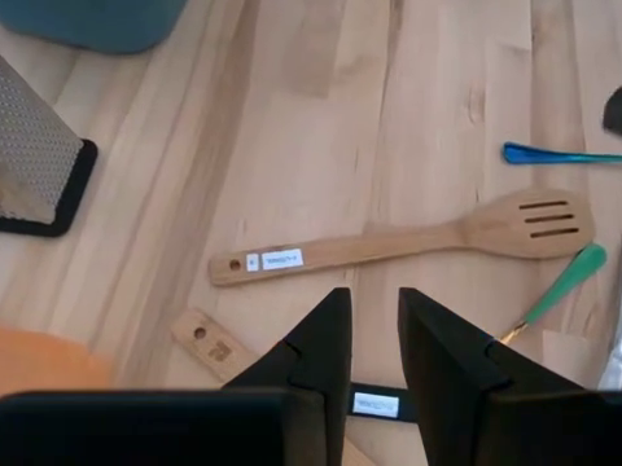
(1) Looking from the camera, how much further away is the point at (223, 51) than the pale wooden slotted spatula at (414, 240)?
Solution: That's about 62 mm.
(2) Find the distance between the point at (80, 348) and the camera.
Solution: I'd say 276 mm.
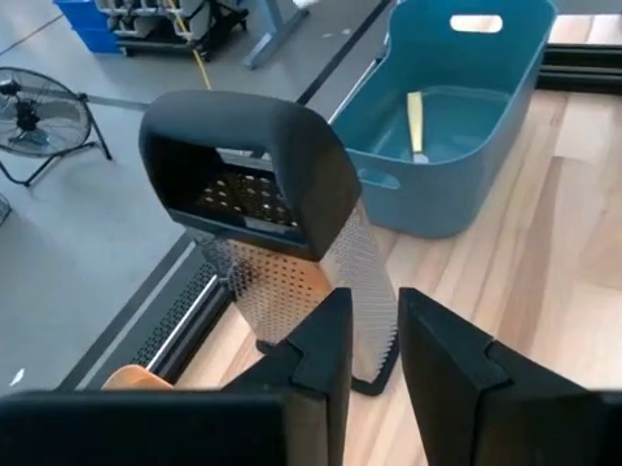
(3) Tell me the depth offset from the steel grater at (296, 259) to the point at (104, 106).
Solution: 2704 mm farther.
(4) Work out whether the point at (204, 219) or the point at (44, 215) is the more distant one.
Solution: The farther one is the point at (44, 215).
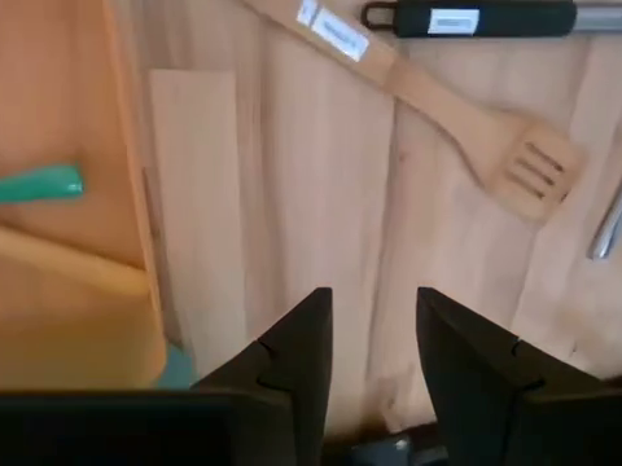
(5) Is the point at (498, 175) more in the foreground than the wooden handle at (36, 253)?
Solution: no
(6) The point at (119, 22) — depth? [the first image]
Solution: I'd say 326 mm.
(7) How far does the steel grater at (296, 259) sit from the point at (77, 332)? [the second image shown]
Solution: It's about 1751 mm.
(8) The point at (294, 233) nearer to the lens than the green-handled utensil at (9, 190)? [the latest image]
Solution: no
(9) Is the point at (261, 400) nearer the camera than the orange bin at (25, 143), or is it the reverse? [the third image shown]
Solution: Going with the point at (261, 400).
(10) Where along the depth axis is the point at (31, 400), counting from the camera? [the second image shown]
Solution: Its depth is about 36 mm.
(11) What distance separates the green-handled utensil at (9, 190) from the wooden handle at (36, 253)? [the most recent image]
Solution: Roughly 35 mm.
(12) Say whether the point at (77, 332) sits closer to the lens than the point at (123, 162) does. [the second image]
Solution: yes
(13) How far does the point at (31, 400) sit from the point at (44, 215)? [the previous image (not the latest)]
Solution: The distance is about 2622 mm.
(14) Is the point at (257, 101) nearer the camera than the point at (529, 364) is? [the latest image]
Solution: no
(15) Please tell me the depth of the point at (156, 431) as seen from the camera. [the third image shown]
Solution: I'd say 37 mm.
